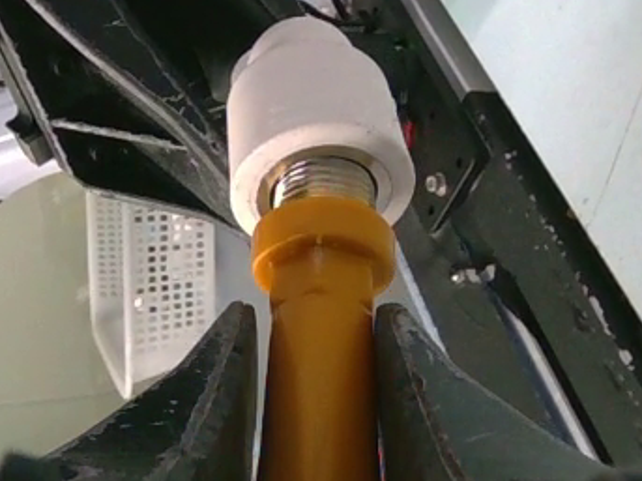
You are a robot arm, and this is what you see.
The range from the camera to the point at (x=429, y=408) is 9.2 centimeters.
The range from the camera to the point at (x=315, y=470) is 11.6 centimeters.
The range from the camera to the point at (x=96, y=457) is 7.9 centimeters.
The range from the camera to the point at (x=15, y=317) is 147.2 centimeters.
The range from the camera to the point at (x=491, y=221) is 44.4 centimeters.
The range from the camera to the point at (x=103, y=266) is 112.0 centimeters.
